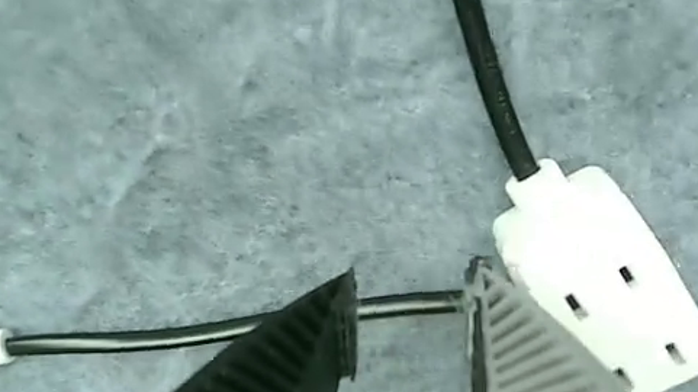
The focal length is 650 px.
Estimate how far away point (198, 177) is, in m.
0.147
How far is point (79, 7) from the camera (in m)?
0.130
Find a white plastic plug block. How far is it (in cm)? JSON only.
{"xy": [573, 240], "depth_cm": 12.7}
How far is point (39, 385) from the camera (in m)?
0.182
